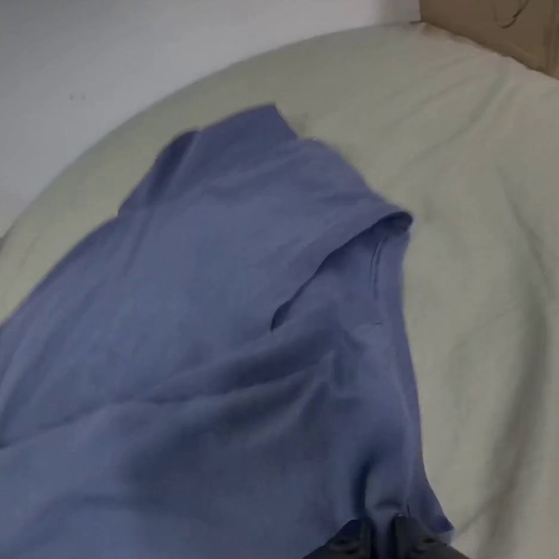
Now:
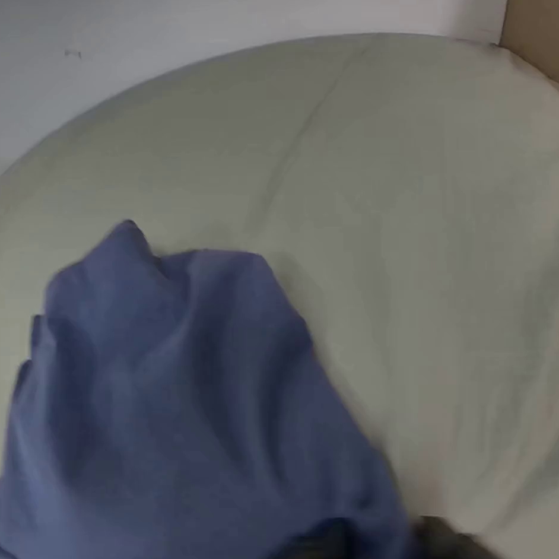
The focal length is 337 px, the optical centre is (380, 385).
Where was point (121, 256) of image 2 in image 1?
[184, 163]
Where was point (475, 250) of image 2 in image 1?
[358, 125]
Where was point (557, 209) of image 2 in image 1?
[414, 101]
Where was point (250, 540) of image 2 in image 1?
[249, 227]
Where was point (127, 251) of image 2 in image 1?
[187, 160]
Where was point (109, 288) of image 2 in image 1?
[179, 175]
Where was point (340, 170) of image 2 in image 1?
[291, 117]
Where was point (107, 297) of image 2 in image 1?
[178, 179]
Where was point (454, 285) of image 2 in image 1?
[346, 139]
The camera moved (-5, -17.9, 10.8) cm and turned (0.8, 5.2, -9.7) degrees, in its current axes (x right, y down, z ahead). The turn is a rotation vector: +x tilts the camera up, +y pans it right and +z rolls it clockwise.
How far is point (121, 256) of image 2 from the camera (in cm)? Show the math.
In image 1: (184, 163)
Lens distortion: too large to triangulate
Depth by eye ≈ 12.0 cm
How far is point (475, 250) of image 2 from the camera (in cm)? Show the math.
In image 1: (358, 125)
Lens distortion: too large to triangulate
Depth by eye ≈ 15.5 cm
